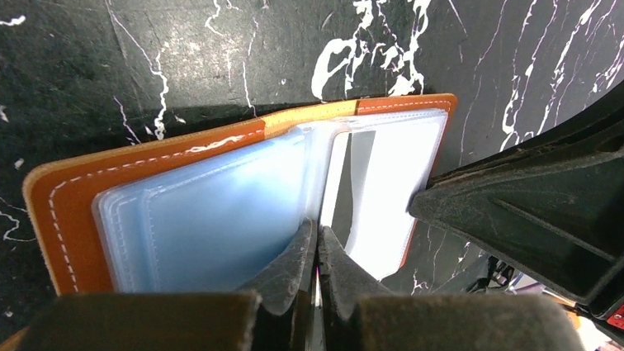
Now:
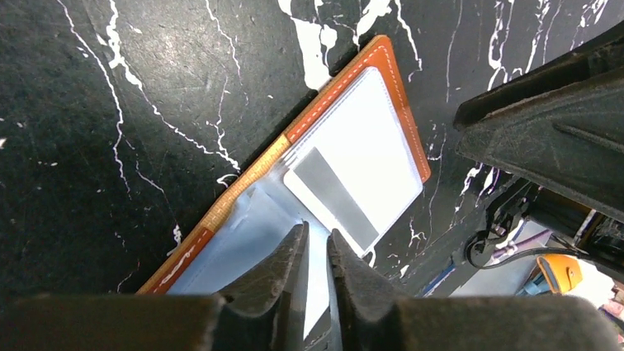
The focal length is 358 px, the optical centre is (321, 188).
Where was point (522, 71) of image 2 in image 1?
[534, 134]
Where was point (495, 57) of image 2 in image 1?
[509, 123]
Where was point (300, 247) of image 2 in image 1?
moved
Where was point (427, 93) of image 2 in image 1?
[441, 159]
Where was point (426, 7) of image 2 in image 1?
[447, 85]
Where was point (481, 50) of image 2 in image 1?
[496, 118]
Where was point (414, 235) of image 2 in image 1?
[417, 285]
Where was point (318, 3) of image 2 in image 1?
[347, 88]
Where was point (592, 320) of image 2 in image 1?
on the gripper
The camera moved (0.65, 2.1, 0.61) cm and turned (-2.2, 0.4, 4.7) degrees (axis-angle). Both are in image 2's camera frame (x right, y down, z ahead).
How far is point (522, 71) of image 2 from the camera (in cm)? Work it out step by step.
Same point in image 1: (534, 134)
Lens distortion: small
With the camera's turn undone = (534, 134) rotated by (2.2, -0.4, -4.7) degrees = (526, 103)
Parallax in y = 103 - 71 = 32 px
Pixels from centre = 103 - 188 = -85 px
Depth = (focal length · move down - pixels from centre · move ahead) / parallax = (358 · 2.1 - (-85) · 0.61) / 32 = (751.8 - (-51.85)) / 32 = 803.65 / 32 = 25.1 cm
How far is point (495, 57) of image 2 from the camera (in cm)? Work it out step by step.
Same point in image 1: (509, 123)
Lens distortion: small
With the camera's turn undone = (509, 123) rotated by (2.2, -0.4, -4.7) degrees = (501, 94)
Parallax in y = 94 - 57 = 37 px
Pixels from centre = 94 - 188 = -94 px
Depth = (focal length · move down - pixels from centre · move ahead) / parallax = (358 · 2.1 - (-94) · 0.61) / 37 = (751.8 - (-57.34)) / 37 = 809.14 / 37 = 21.9 cm
